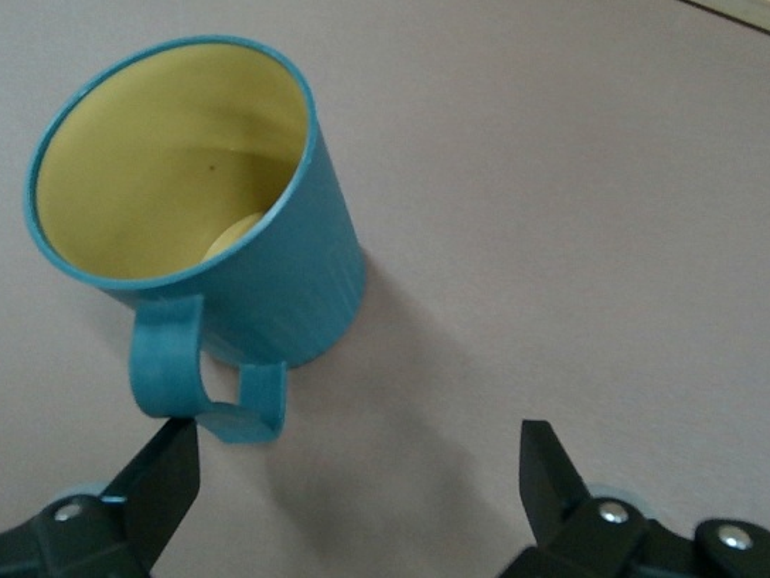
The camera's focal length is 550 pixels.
Hey, is the hand aimed at the cup at [183, 194] to within about 5 cm? Yes or no? No.
Looking at the image, does the handle at [164, 364] sit to the right of the end effector? Yes or no? No.
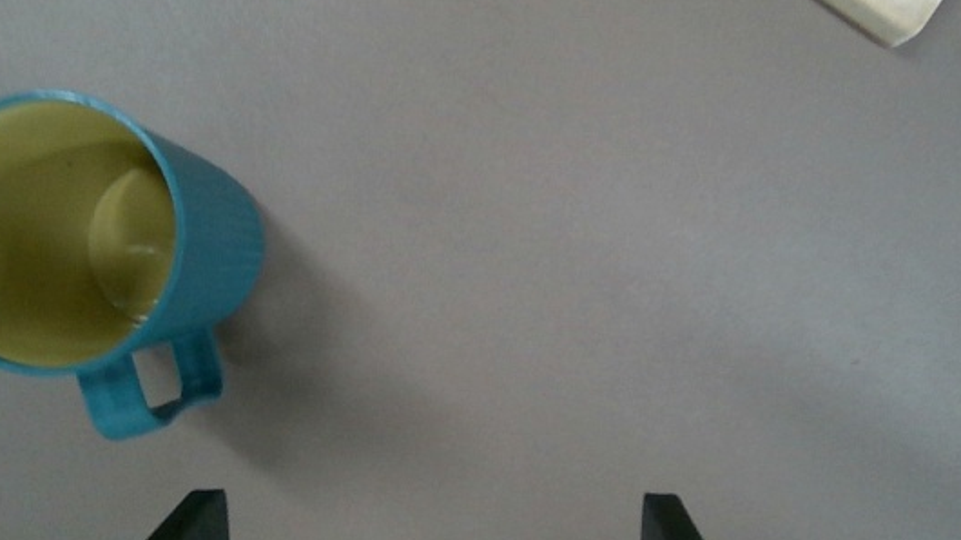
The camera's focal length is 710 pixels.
Looking at the image, does the handle at [120, 410] sit to the right of the end effector? Yes or no? No.
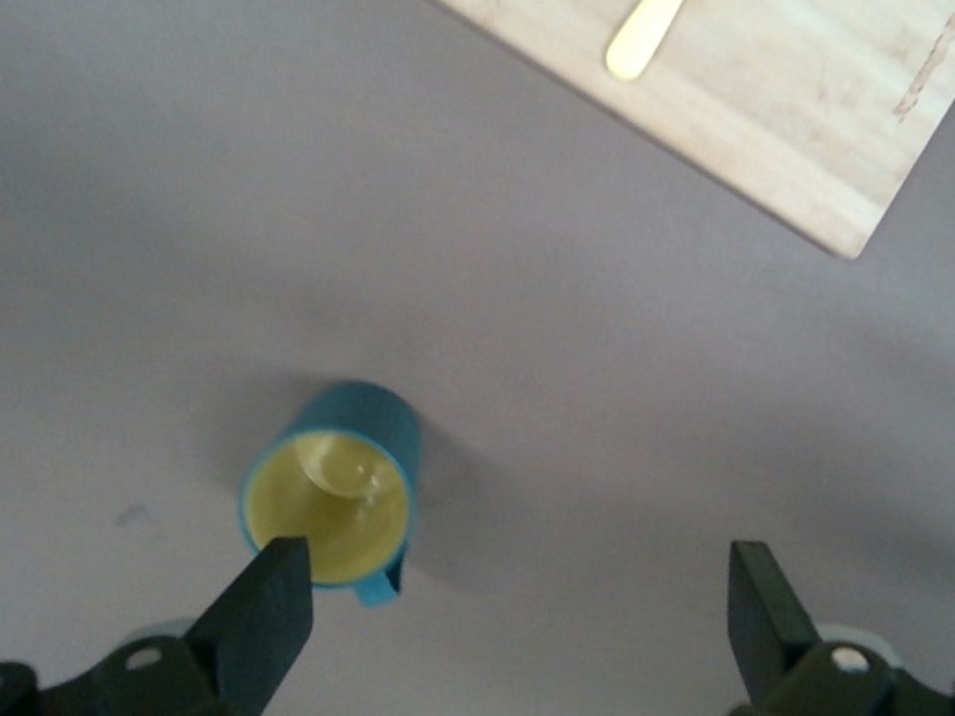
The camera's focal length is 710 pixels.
Looking at the image, does the cup at [331, 483] sit to the right of the end effector? Yes or no? No.
